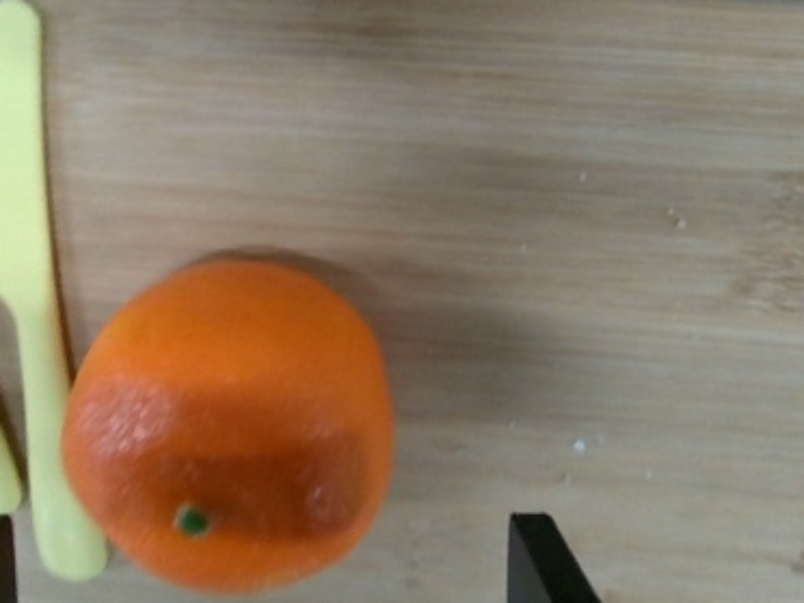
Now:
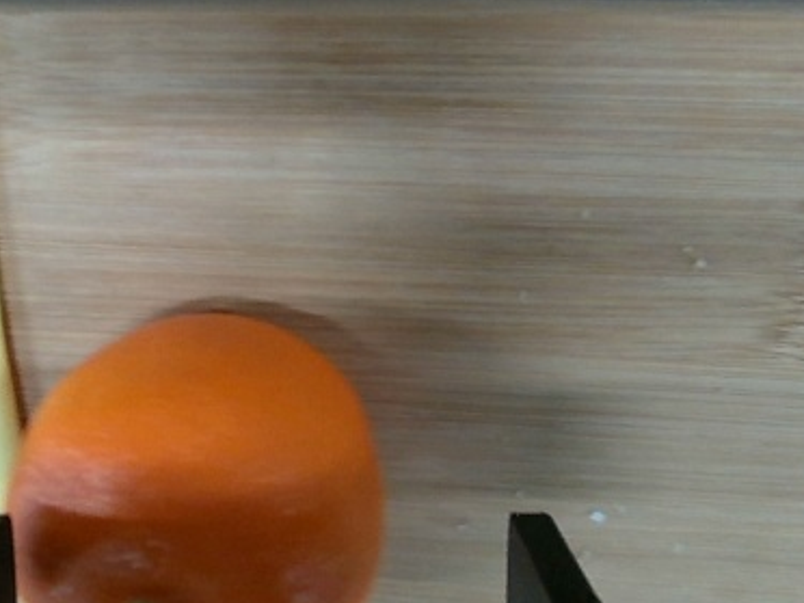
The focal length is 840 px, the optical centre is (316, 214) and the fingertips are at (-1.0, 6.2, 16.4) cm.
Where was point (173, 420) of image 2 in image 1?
[218, 353]
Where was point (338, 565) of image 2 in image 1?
[356, 478]
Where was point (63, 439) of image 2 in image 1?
[118, 368]
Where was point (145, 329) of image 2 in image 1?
[189, 273]
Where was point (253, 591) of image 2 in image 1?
[283, 501]
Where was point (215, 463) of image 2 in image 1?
[254, 393]
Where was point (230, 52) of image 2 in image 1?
[271, 22]
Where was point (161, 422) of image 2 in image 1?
[206, 357]
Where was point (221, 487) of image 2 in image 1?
[259, 412]
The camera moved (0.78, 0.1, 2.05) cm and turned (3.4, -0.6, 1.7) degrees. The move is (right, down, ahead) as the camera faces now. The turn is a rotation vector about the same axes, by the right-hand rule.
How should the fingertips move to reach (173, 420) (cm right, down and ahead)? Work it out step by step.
Match in image 1: (218, 353)
Lens distortion: small
Without the rotation = (218, 353) rotated by (-3.4, 0.6, -1.7) degrees = (231, 407)
Shift in x = 231 - 173 = 58 px
Pixels from centre = 231 - 316 = -85 px
Depth = (focal length * move right - pixels from centre * move ahead) / shift = (840 * 0.78 - (-85) * 2.05) / 58 = (655.2 - (-174.25)) / 58 = 829.45 / 58 = 14.3 cm
Right of the camera = (x - centre x) * depth / focal length = (173 - 316) * 14.3 / 840 = -2.4 cm
Down from the camera = (y - centre y) * depth / focal length = (420 - 214) * 14.3 / 840 = 3.5 cm
From the fingertips = (right, down, depth) - fingertips = (-2.4, 3.5, 14.3) - (-1.0, 6.2, 16.4) = (-1.4, -2.7, -2.1) cm
If I closed now, would that point be between the fingertips? no
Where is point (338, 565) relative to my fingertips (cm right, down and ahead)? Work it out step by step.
Match in image 1: (356, 478)
Lens distortion: small
Without the rotation = (356, 478) rotated by (-3.4, 0.6, -1.7) degrees = (374, 533)
Shift in x = 374 - 338 = 36 px
Pixels from centre = 374 - 316 = 58 px
Depth = (focal length * move right - pixels from centre * move ahead) / shift = (840 * 0.78 - 58 * 2.05) / 36 = (655.2 - 118.9) / 36 = 536.3 / 36 = 14.9 cm
Right of the camera = (x - centre x) * depth / focal length = (338 - 316) * 14.9 / 840 = 0.4 cm
Down from the camera = (y - centre y) * depth / focal length = (565 - 214) * 14.9 / 840 = 6.2 cm
From the fingertips = (right, down, depth) - fingertips = (0.4, 6.2, 14.9) - (-1.0, 6.2, 16.4) = (1.4, 0.0, -1.5) cm
If I closed now, would that point be between the fingertips? yes
